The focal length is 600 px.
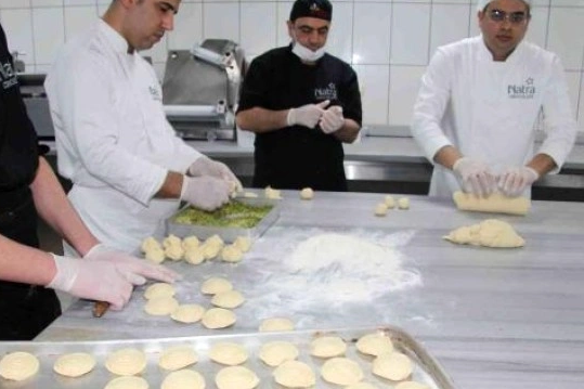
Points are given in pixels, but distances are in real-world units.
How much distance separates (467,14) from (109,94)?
2667 millimetres

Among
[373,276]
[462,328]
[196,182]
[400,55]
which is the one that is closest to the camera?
[462,328]

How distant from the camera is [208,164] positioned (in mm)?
2411

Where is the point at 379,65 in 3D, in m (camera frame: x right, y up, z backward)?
(0.57, 0.84, -4.02)

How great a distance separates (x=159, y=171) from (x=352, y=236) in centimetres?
68

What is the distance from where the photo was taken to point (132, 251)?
1963 mm

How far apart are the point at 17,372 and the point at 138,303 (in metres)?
0.40

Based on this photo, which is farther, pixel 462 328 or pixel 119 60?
pixel 119 60

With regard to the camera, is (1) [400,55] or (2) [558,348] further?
(1) [400,55]

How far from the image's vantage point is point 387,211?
2274 mm

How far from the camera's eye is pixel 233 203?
2189mm

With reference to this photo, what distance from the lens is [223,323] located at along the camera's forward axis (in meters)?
1.33

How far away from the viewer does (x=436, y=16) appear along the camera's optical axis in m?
3.93

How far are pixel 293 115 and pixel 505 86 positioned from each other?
38.7 inches

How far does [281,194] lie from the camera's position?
2.48m

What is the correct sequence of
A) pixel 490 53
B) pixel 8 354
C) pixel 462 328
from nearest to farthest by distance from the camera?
1. pixel 8 354
2. pixel 462 328
3. pixel 490 53

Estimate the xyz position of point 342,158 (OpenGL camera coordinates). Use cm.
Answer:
(26, 19, -317)

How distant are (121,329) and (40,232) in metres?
2.76

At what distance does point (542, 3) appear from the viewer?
3.87 metres

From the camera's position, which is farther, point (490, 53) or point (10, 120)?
point (490, 53)

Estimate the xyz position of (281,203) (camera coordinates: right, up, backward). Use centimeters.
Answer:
(-4, -3, -232)

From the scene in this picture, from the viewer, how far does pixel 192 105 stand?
3651 millimetres

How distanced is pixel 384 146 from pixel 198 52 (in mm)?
1279
